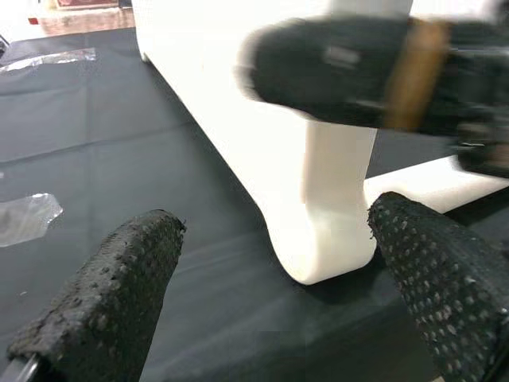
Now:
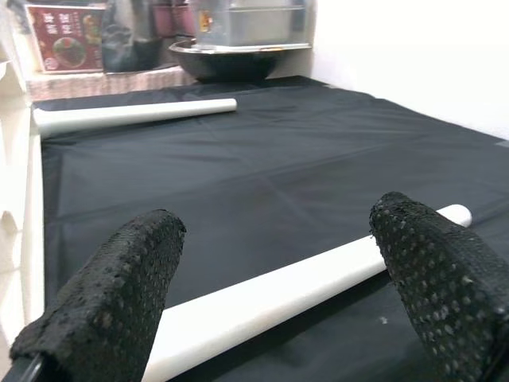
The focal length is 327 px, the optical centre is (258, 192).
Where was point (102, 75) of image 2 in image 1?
[118, 9]
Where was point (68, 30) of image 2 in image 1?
out of view
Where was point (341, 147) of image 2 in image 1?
hidden
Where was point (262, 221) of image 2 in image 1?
hidden
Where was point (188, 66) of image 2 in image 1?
out of view
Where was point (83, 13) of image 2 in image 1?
out of view
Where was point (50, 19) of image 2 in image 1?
out of view
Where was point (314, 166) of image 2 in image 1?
hidden
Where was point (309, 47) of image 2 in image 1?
out of view
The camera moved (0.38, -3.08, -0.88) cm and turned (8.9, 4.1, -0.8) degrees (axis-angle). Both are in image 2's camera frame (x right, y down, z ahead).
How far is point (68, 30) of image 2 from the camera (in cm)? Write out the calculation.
In image 1: out of view, so can't triangulate
Depth by eye ≈ 99.7 cm
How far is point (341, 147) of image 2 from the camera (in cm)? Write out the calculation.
In image 1: hidden, so can't triangulate
Depth by eye ≈ 54.3 cm
